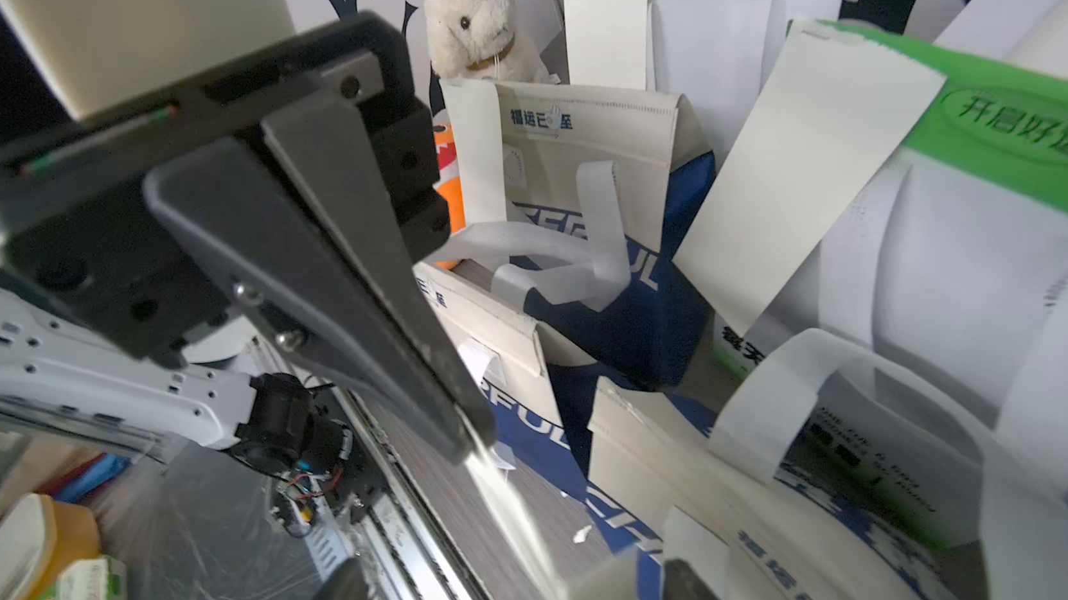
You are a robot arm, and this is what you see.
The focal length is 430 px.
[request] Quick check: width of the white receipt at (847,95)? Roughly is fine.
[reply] About 6cm across.
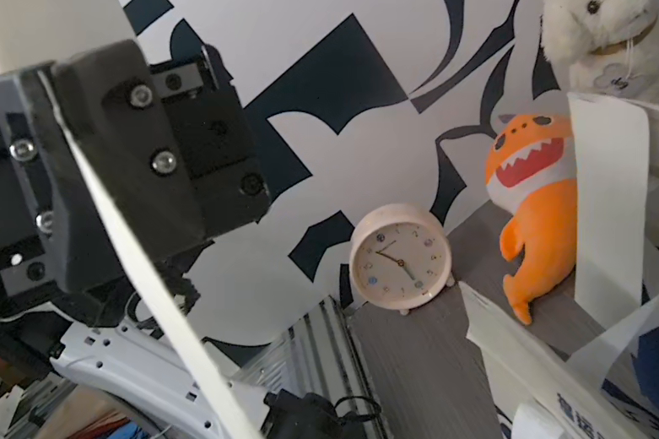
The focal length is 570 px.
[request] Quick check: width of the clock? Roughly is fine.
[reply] About 13cm across.
